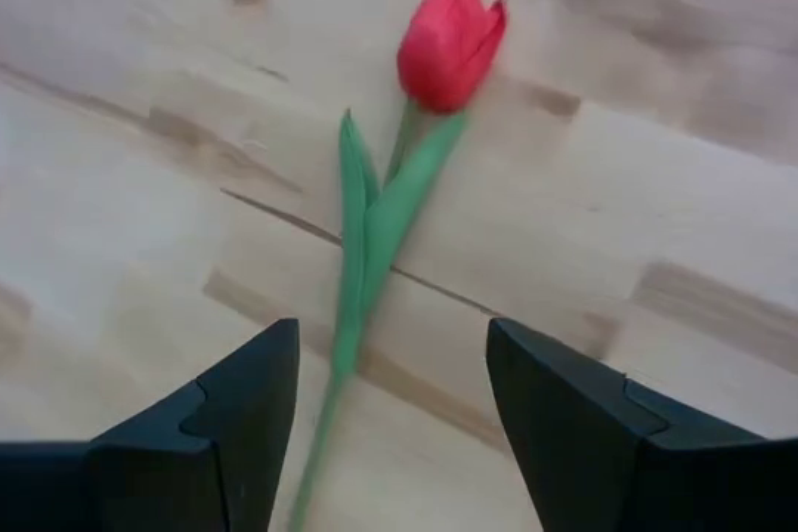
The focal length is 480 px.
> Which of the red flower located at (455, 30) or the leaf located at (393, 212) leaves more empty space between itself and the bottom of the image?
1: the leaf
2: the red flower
2
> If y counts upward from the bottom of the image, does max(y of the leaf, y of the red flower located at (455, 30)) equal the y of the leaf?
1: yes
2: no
2
